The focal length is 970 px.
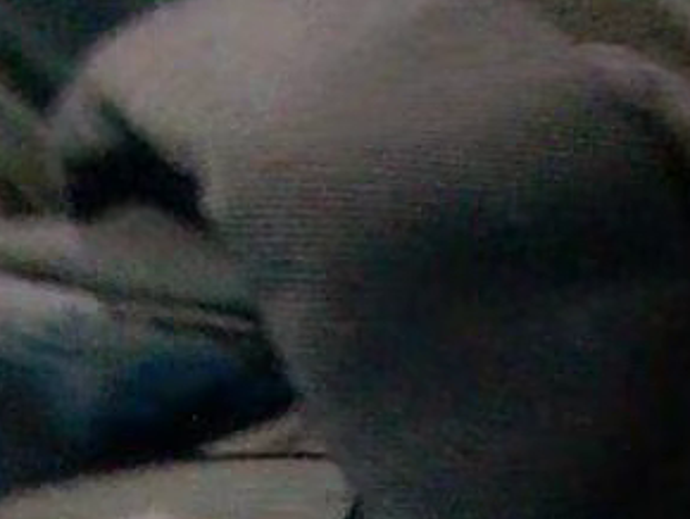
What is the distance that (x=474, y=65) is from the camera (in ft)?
0.23

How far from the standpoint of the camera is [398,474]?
64 mm

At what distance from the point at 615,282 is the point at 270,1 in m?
0.04

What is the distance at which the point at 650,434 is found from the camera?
7.1cm

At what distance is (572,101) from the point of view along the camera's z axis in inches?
2.68

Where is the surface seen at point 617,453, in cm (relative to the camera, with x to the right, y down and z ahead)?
(2.0, 1.4, 6.9)

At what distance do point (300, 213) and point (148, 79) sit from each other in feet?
0.09

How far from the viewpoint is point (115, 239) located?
0.10 metres

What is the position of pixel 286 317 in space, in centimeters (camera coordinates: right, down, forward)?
(-0.4, 0.4, 6.4)

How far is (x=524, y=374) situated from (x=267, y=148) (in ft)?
0.08

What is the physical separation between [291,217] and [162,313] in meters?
0.04

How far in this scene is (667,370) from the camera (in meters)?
0.07

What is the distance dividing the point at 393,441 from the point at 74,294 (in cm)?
5.2

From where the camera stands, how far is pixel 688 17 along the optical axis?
0.08 metres

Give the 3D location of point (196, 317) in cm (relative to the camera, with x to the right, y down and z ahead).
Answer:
(-1.5, 0.6, 9.9)

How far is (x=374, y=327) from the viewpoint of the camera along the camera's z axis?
0.06 metres

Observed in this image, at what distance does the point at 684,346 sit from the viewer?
0.237ft
